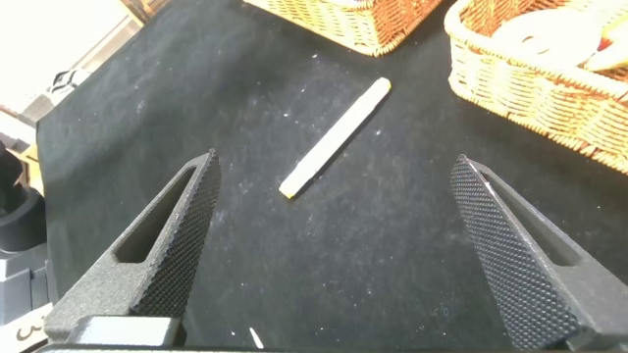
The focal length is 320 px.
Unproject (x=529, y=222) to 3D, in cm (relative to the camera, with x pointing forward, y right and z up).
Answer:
(8.7, 6.0, -1.2)

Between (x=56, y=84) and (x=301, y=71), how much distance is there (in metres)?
2.175

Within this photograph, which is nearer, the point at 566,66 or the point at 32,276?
the point at 566,66

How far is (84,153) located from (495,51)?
58.3 cm

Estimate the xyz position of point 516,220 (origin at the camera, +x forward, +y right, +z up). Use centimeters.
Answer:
(8.6, 5.6, -1.1)

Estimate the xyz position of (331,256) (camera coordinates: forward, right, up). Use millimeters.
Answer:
(265, 16, -64)

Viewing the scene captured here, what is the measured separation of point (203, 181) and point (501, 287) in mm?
98

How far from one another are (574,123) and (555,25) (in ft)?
0.259

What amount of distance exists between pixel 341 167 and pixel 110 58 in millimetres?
638

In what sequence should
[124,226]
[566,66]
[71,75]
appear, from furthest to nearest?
[71,75] > [124,226] > [566,66]

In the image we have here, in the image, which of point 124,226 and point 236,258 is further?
point 124,226

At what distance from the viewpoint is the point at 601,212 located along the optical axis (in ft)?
0.662

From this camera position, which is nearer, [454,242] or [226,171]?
[454,242]

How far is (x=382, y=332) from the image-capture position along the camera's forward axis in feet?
0.729

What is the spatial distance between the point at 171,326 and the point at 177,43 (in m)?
0.622

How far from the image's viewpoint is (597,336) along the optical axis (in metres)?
0.061

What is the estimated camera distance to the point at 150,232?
9.0 cm

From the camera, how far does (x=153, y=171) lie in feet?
1.378

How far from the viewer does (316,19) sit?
390 millimetres

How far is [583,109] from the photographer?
0.653ft

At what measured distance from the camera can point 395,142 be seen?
0.291m

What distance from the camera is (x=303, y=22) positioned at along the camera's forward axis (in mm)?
429

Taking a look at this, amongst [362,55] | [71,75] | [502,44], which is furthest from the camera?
[71,75]
